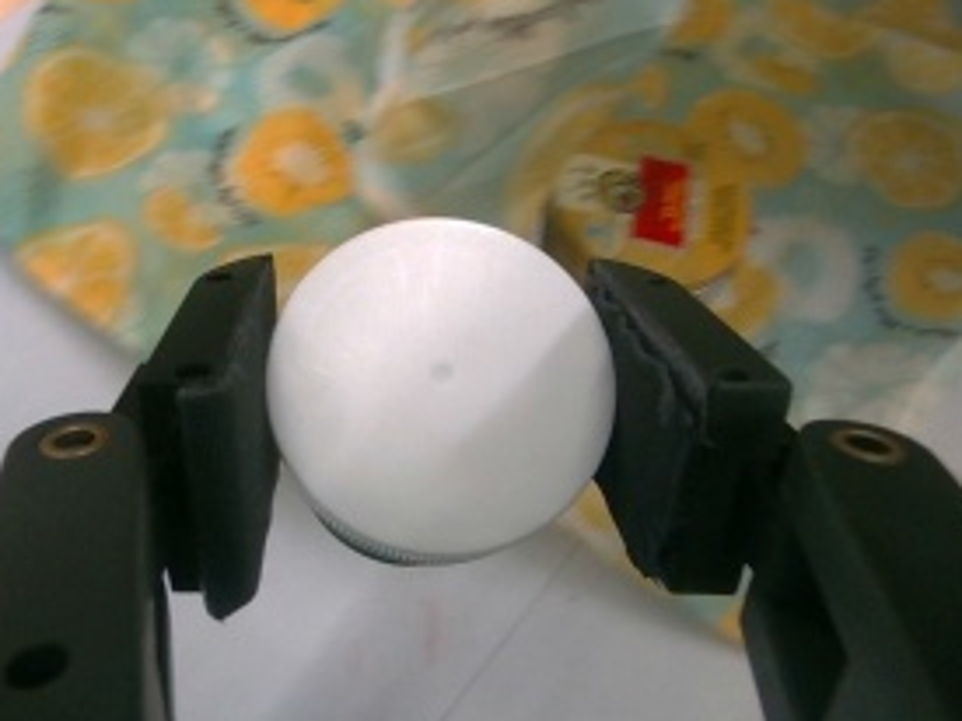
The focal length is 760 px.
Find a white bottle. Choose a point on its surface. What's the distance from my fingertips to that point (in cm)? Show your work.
Where the fingertips would meet: pixel (411, 359), depth ≈ 10.8 cm
White bottle: pixel (435, 407), depth ≈ 7.8 cm
Forward = object depth - fingertip depth = 7.8 - 10.8 = -3.0 cm
Right of the fingertips ≈ 0.1 cm
Down from the fingertips ≈ 0.6 cm
Total distance = √(forward² + right² + down²) = √((-3.0)² + 0.1² + 0.6²) = 3.1 cm
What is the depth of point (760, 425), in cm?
6.7
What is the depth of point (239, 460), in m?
0.070
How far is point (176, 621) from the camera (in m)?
0.227
